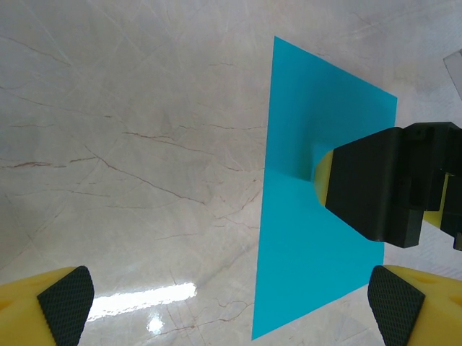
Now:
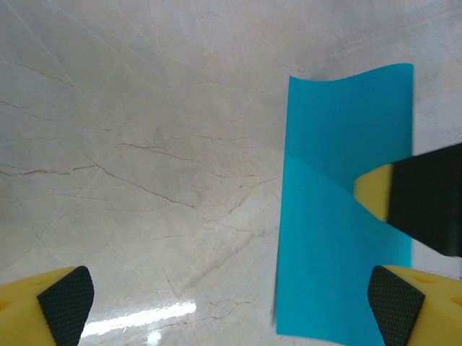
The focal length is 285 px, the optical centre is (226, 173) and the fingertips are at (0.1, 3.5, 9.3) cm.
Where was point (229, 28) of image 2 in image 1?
[245, 3]
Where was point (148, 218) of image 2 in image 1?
[154, 216]
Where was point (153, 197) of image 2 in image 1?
[159, 193]
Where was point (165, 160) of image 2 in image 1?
[173, 151]
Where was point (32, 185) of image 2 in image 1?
[22, 180]
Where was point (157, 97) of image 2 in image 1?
[165, 80]
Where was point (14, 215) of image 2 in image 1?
[3, 214]
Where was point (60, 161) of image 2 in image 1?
[55, 152]
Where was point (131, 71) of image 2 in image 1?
[136, 49]
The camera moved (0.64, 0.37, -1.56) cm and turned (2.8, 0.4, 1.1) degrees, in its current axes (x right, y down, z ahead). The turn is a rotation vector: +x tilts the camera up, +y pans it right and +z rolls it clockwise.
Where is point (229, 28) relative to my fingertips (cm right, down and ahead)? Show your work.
Same point in image 1: (245, 3)
Lens distortion: small, but the shift is too small to rely on once the turn is undone
Estimated depth ≈ 17.9 cm
Right of the camera ≈ 0.1 cm
Down from the camera ≈ -9.3 cm
From the fingertips = (right, down, depth) - fingertips = (0.1, -9.3, 17.9) - (0.1, 3.5, 9.3) = (0.0, -12.8, 8.6) cm
Would closing now pinch that exact spot? no
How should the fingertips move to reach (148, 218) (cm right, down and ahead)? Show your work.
Same point in image 1: (154, 216)
Lens distortion: small
Corrected for the turn = (154, 216) rotated by (-2.8, -0.4, -1.1) degrees = (152, 232)
Shift in y = 232 - 218 = 14 px
Pixels from centre = 232 - 173 = 59 px
Depth = (focal length × move down - pixels from centre × move ahead) / shift = (285 × 0.37 - 59 × (-1.56)) / 14 = (105.45 - (-92.04)) / 14 = 197.49 / 14 = 14.1 cm
Right of the camera = (x - centre x) × depth / focal length = (148 - 226) × 14.1 / 285 = -3.9 cm
Down from the camera = (y - centre y) × depth / focal length = (218 - 173) × 14.1 / 285 = 2.2 cm
From the fingertips = (right, down, depth) - fingertips = (-3.9, 2.2, 14.1) - (0.1, 3.5, 9.3) = (-4.0, -1.3, 4.8) cm
Would closing now pinch that exact spot? no
